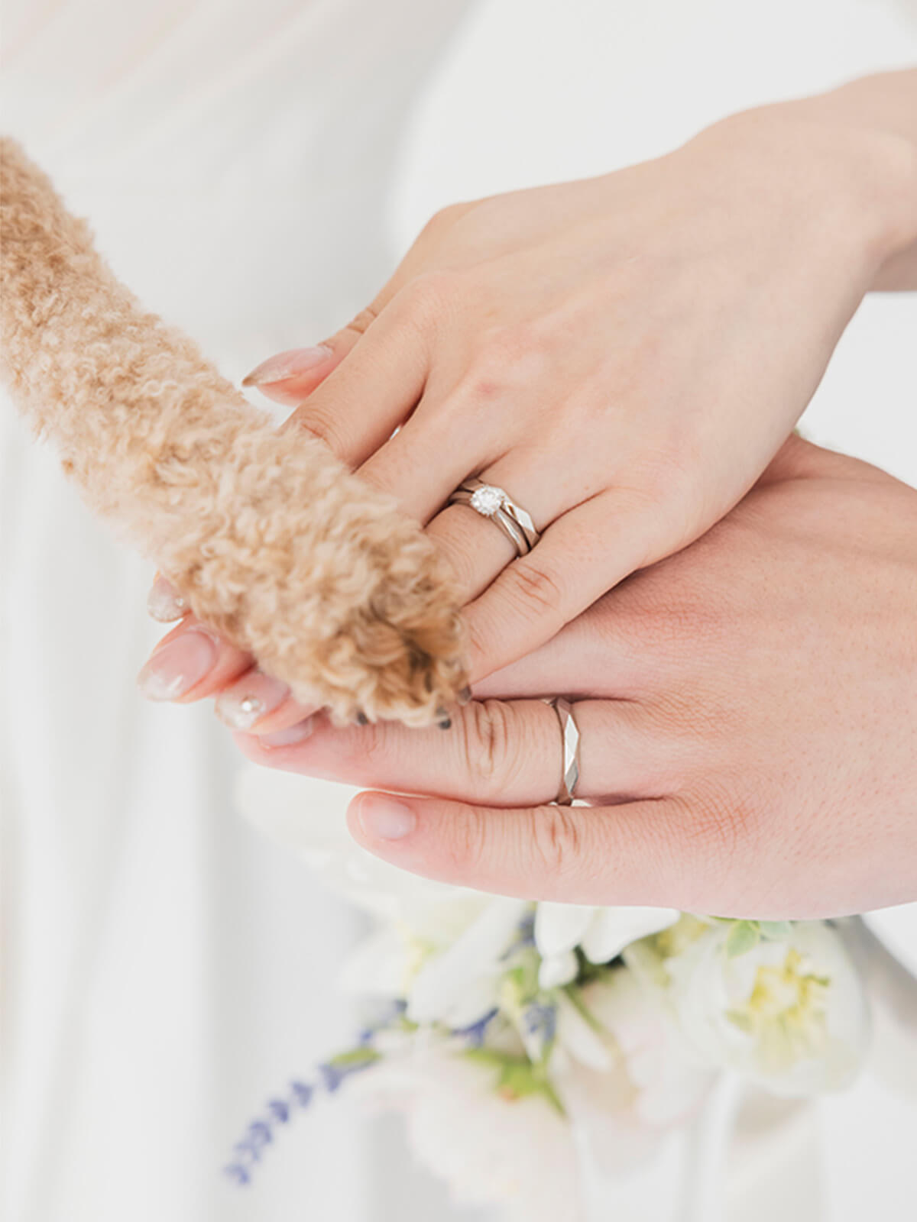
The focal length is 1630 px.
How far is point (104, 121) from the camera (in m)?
0.432
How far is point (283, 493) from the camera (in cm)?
23.8
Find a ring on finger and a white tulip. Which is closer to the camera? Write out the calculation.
Ring on finger: pixel (568, 749), depth ≈ 29.8 cm
White tulip: pixel (776, 1007), depth ≈ 34.8 cm
Comparison: 29.8 < 34.8
Closer: ring on finger
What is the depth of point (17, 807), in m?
0.396
